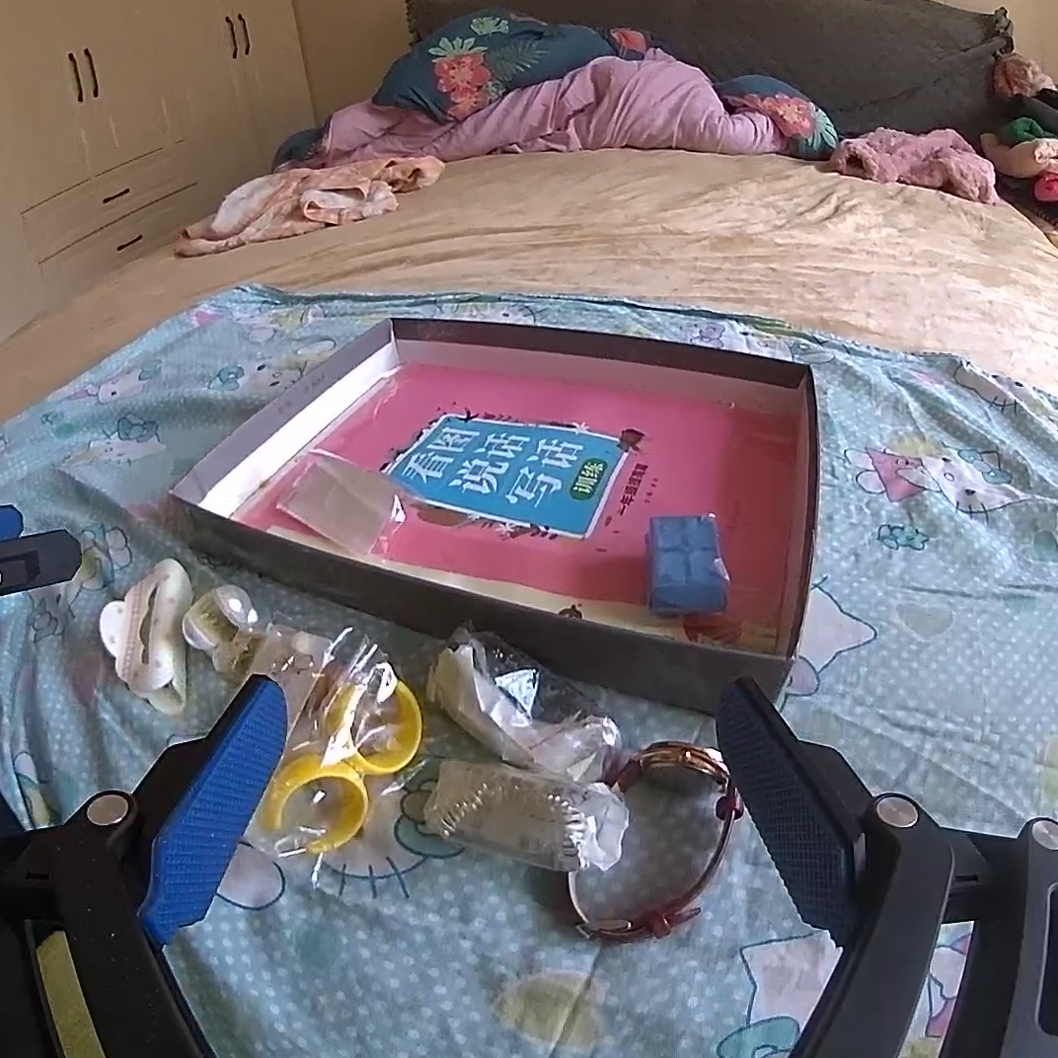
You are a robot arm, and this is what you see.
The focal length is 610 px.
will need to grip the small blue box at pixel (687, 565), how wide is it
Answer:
0.030 metres
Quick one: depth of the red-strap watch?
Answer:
0.186 metres
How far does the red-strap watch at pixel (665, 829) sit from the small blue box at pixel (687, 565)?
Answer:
0.101 metres
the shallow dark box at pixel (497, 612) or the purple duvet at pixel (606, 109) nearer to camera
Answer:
the shallow dark box
